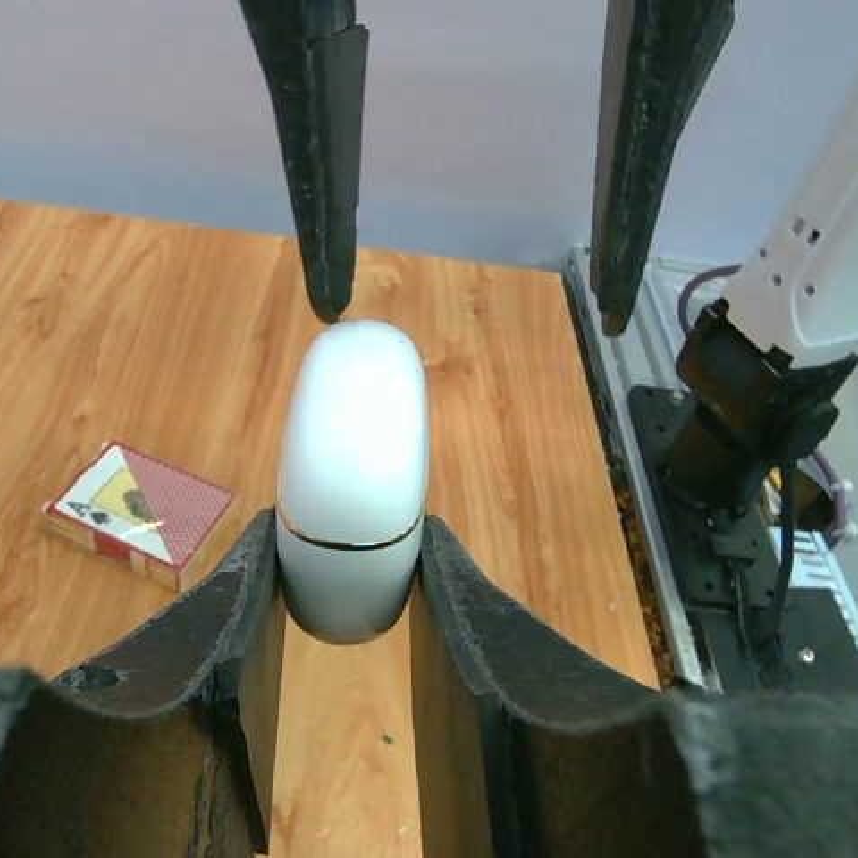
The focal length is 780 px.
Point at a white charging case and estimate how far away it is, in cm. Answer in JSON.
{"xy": [353, 478], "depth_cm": 10.6}
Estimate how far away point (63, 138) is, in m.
0.71
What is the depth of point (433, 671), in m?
0.10
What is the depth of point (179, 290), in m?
0.64
